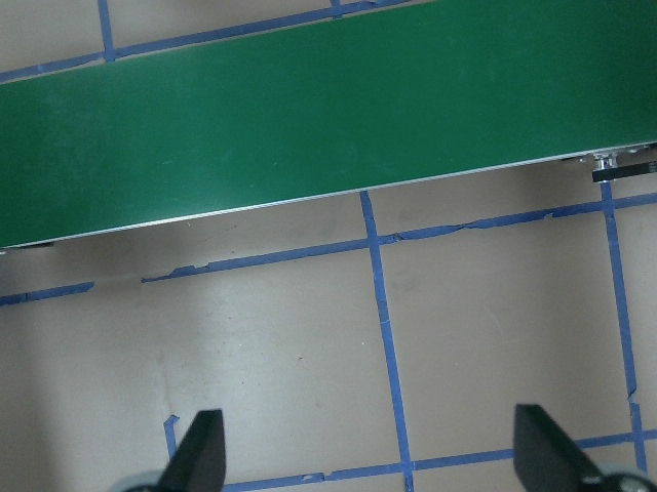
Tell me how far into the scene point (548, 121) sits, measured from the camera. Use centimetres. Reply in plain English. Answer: The camera sees point (548, 121) at a depth of 40.6 centimetres.
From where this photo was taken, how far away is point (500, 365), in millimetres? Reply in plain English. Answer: From the lens, point (500, 365) is about 492 millimetres away.
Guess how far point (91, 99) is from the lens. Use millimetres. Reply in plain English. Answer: The distance between the lens and point (91, 99) is 430 millimetres.
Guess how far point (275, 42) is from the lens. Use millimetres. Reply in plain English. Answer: The distance between the lens and point (275, 42) is 418 millimetres.
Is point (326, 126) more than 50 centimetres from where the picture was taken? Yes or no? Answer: no
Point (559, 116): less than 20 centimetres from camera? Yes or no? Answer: no
